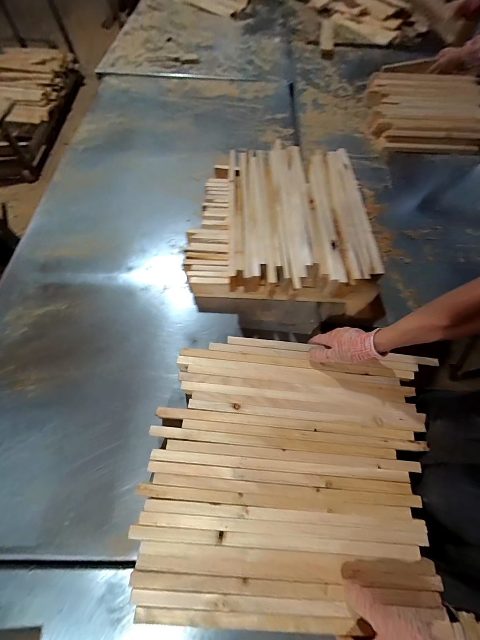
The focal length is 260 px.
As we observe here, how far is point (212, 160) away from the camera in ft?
2.982

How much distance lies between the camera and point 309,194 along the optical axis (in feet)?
2.402

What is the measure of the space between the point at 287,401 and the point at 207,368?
0.187m

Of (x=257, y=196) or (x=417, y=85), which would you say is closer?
(x=257, y=196)

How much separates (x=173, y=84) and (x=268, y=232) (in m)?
1.252

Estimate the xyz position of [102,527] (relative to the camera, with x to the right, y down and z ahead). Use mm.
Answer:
(-267, 404, 502)

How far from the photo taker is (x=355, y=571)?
16.74 inches

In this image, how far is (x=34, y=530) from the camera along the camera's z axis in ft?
1.634

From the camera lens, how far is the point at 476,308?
1.251 ft

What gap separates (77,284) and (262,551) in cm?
78.3

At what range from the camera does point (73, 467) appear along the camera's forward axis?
551mm

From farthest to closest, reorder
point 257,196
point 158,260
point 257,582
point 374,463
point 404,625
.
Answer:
1. point 158,260
2. point 257,196
3. point 374,463
4. point 257,582
5. point 404,625

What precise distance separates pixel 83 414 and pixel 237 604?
1.530 ft

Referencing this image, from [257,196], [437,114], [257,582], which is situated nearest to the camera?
[257,582]

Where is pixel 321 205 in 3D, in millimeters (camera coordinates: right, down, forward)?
(224, -318, 714)

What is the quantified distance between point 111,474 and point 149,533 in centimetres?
15.8

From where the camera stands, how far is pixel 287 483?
48.4 centimetres

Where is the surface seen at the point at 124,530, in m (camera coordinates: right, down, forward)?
(-0.226, 0.410, 0.503)

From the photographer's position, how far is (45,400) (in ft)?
2.001

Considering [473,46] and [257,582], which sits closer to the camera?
[257,582]

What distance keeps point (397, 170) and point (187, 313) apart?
1077 mm

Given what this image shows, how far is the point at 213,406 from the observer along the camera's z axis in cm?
54.6
